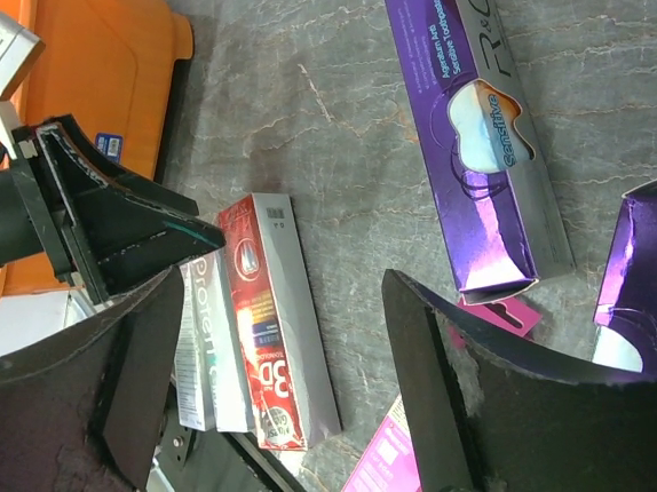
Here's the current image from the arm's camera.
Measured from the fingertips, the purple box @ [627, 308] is 14.1 centimeters away.
